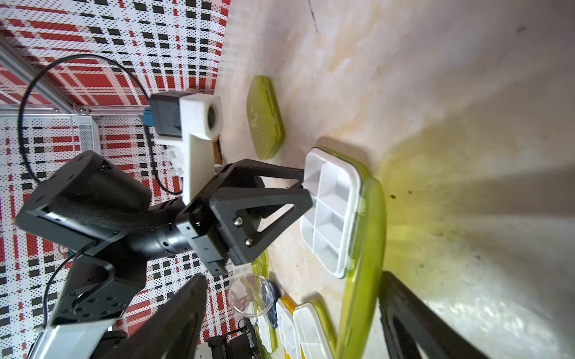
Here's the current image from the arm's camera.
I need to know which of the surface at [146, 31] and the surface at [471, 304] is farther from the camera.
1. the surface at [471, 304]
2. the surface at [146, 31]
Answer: 2.
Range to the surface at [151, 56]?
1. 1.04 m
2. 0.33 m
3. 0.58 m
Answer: 3.
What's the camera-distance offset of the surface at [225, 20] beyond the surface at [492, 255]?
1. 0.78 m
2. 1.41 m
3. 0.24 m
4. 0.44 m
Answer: 4.
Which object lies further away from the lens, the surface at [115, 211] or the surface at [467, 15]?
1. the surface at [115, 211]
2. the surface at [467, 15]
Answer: 1.
